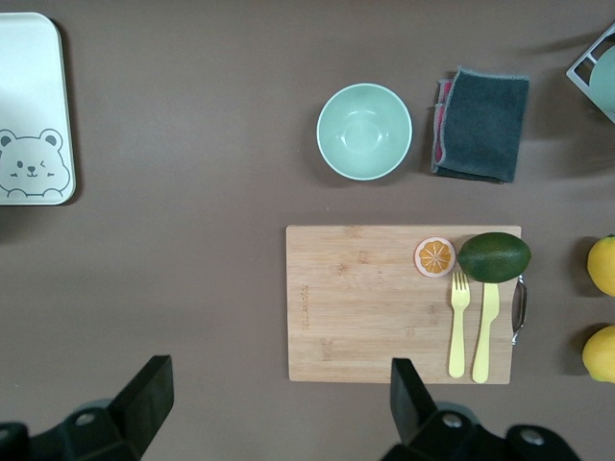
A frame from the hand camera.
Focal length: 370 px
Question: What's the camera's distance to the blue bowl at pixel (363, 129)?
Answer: 510 millimeters.

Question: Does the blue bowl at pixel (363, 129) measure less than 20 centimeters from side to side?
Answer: Yes.

